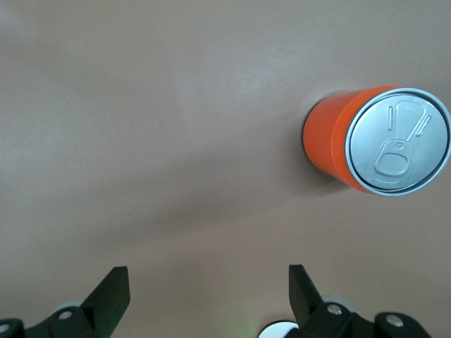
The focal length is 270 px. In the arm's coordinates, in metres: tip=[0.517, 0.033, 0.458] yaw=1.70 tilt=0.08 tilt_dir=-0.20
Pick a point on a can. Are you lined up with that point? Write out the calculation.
Can: pixel (379, 139)
Going straight down, the gripper lands at: (225, 158)
Error right in the picture ~ 0.237 m
Error up in the picture ~ 0.056 m
Picture right, in the arm's axes = (cos(yaw), sin(yaw)) = (cos(1.70), sin(1.70)) = (-0.129, 0.992)
Picture up, in the arm's axes = (-sin(yaw), cos(yaw)) = (-0.992, -0.129)
Move = error right * picture right + error up * picture up = 0.237 * (-0.129, 0.992) + 0.056 * (-0.992, -0.129) = (-0.086, 0.228) m
Goal = tip + move = (0.517, 0.033) + (-0.086, 0.228) = (0.431, 0.261) m
Distance to move = sqrt((-0.086)**2 + 0.228**2) = 0.244 m
Lined up (within 0.02 m)? 0.244 >= 0.02, so no
